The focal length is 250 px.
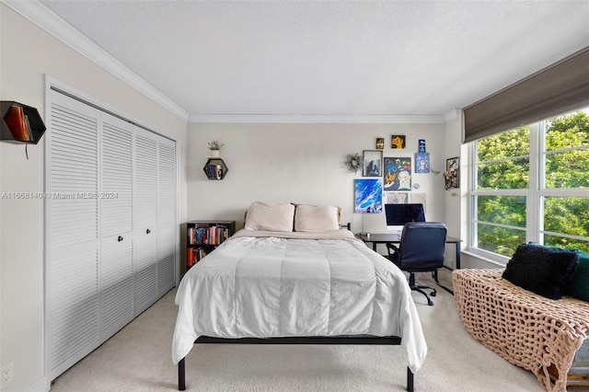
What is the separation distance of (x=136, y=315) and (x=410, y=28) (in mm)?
3497

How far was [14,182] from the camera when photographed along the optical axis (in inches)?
57.4

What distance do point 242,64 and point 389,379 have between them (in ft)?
8.93

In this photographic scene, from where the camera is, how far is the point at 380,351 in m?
2.05

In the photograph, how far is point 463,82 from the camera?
8.60 feet

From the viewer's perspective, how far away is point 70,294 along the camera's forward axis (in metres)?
1.84

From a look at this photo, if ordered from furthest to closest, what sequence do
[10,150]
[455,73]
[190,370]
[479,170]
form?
[479,170] → [455,73] → [190,370] → [10,150]

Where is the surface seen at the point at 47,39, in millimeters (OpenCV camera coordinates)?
(-1609, -1022, 1657)

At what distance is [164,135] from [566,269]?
159 inches

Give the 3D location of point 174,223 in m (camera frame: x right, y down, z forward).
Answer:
(-1.61, 0.36, 3.41)

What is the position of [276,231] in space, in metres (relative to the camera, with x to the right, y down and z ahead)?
(-0.22, 0.44, 3.17)

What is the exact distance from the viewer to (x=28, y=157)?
1533mm

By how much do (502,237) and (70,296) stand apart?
165 inches

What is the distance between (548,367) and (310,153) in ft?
10.2

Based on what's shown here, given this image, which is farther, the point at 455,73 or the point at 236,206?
the point at 236,206

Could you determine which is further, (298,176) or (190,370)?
(298,176)

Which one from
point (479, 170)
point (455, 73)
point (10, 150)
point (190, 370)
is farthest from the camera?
point (479, 170)

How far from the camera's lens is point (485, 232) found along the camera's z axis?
3232 millimetres

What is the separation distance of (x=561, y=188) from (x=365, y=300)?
2.25 metres

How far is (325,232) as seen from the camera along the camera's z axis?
10.4 feet

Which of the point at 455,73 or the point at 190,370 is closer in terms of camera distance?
the point at 190,370

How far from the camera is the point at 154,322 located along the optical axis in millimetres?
2516

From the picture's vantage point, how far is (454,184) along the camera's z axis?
11.6 ft
